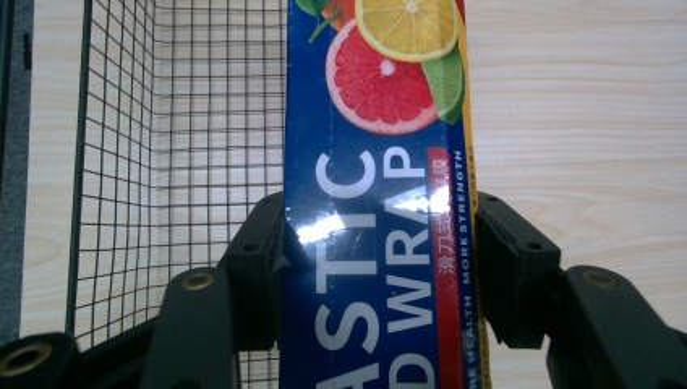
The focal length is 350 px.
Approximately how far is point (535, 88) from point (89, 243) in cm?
33.9

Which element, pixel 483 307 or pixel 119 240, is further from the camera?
pixel 119 240

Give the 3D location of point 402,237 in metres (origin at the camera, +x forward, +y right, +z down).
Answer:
(0.081, 0.013, 0.010)

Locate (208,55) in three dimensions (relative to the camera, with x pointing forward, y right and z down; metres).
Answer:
(0.251, -0.097, -0.100)

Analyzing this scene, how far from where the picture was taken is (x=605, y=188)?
26.5cm

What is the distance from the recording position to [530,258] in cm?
6.9

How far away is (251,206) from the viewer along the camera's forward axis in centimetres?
24.3

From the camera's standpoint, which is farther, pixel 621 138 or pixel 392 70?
pixel 621 138

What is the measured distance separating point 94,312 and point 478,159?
0.931 feet

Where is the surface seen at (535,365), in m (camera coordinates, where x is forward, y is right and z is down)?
(0.246, 0.135, 0.121)

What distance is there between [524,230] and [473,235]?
0.011m

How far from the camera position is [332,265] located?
3.13 inches

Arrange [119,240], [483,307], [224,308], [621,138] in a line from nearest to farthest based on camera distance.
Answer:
[224,308] → [483,307] → [119,240] → [621,138]

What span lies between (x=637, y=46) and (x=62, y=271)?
458mm

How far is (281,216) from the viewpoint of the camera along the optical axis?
0.280 feet

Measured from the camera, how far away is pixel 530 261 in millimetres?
69

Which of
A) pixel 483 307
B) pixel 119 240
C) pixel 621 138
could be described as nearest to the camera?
pixel 483 307

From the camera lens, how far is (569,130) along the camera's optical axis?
26.8cm

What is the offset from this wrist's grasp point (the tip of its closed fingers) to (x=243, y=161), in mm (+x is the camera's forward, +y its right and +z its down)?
(132, -79, -31)

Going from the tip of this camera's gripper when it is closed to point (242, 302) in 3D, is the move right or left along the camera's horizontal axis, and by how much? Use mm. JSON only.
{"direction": "left", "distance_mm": 31}

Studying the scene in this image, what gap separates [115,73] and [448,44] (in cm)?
24.5

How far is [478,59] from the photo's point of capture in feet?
0.882

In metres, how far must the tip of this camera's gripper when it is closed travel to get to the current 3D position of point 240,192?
0.153

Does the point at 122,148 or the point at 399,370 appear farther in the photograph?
the point at 122,148

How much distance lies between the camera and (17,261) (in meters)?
0.830

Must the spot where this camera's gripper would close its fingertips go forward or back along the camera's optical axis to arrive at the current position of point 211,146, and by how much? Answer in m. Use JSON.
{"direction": "forward", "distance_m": 0.131}
